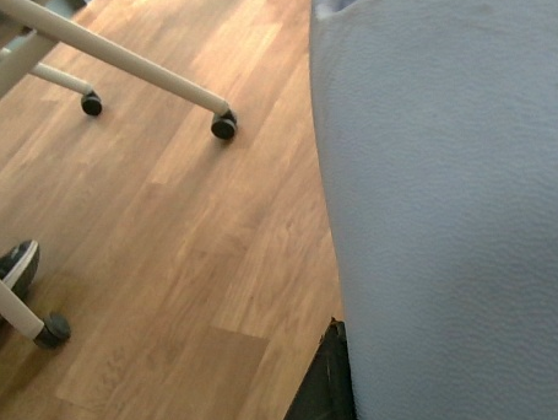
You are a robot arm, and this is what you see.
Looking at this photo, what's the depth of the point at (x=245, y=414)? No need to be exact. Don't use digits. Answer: Twenty-three inches.
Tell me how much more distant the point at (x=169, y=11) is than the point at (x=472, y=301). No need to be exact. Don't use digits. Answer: Fifty-four inches.
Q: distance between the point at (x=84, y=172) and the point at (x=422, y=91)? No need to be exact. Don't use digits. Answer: Forty-four inches.
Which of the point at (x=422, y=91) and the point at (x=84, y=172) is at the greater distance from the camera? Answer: The point at (x=84, y=172).
